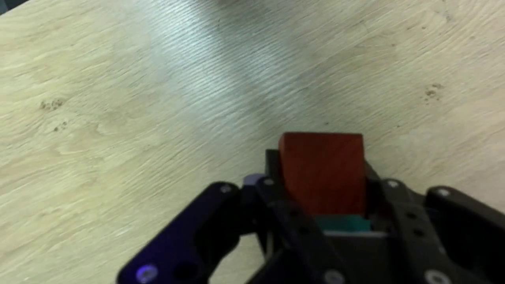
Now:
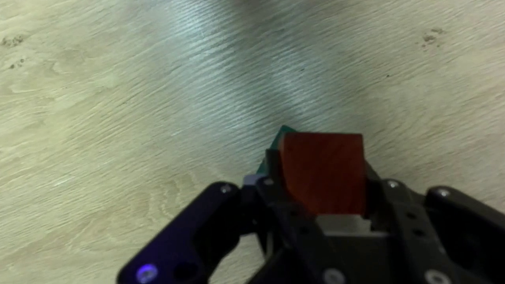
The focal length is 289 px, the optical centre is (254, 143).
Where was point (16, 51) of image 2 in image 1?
[57, 114]
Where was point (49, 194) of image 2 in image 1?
[113, 243]
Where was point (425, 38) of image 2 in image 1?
[427, 93]
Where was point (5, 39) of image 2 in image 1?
[44, 103]
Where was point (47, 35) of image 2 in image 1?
[86, 98]
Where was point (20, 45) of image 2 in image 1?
[60, 108]
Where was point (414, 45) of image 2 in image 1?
[419, 99]
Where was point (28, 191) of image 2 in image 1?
[93, 243]
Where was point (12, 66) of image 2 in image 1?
[55, 129]
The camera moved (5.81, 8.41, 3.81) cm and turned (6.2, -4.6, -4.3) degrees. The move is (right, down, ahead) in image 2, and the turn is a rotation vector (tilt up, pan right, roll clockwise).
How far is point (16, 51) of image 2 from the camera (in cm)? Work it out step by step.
Match in image 1: (57, 114)
Lens distortion: small
With the camera's turn undone = (57, 114) rotated by (-6.2, 4.6, 4.3) degrees = (92, 133)
Shift in y = 133 - 51 = 82 px
Pixels from centre = 133 - 143 = -10 px
Depth = (focal length * move down - pixels from centre * move ahead) / shift = (289 * 8.41 - (-10) * 3.81) / 82 = (2430.49 - (-38.1)) / 82 = 2468.59 / 82 = 30.1 cm
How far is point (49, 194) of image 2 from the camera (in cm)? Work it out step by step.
Match in image 1: (113, 243)
Lens distortion: small
With the camera's turn undone = (113, 243) rotated by (-6.2, 4.6, 4.3) degrees = (127, 265)
Shift in x = 127 - 49 = 78 px
Pixels from centre = 127 - 254 = -127 px
Depth = (focal length * move right - pixels from centre * move ahead) / shift = (289 * 5.81 - (-127) * 3.81) / 78 = (1679.09 - (-483.87)) / 78 = 2162.96 / 78 = 27.7 cm
